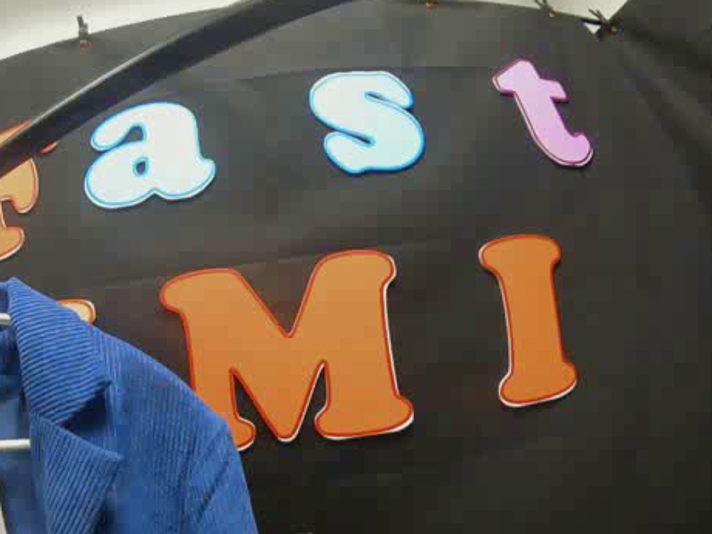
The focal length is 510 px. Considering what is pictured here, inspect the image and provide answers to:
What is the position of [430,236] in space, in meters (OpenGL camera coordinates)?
(0.112, 0.051, -0.733)

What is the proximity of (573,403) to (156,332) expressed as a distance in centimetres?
66.0

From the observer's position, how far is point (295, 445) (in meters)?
0.657

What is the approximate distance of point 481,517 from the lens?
66.4 centimetres

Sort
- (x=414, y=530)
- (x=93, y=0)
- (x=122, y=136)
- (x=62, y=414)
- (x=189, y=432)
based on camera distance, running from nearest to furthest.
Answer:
(x=62, y=414) < (x=189, y=432) < (x=414, y=530) < (x=122, y=136) < (x=93, y=0)

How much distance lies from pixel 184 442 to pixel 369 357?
0.426 metres

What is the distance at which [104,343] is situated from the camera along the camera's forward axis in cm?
27.3

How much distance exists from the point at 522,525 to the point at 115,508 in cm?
67.8

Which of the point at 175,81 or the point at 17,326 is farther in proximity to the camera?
the point at 175,81

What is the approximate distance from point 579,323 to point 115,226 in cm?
74.9

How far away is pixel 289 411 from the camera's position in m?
0.656

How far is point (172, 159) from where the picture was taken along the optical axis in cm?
73.9

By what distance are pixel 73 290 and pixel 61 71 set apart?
1.894ft

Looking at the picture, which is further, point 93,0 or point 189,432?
point 93,0

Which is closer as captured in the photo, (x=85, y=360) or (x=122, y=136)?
(x=85, y=360)

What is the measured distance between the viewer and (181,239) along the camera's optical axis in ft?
2.289

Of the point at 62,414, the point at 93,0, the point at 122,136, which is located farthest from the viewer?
the point at 93,0

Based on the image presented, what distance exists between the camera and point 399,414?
2.210ft

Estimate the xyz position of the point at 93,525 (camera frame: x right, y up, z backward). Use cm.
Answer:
(-13.3, -16.1, -20.6)

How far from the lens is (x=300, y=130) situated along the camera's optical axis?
77.0cm

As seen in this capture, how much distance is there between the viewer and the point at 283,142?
0.760 m

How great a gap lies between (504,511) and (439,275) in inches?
16.42

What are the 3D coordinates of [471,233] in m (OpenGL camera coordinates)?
(0.179, 0.059, -0.740)
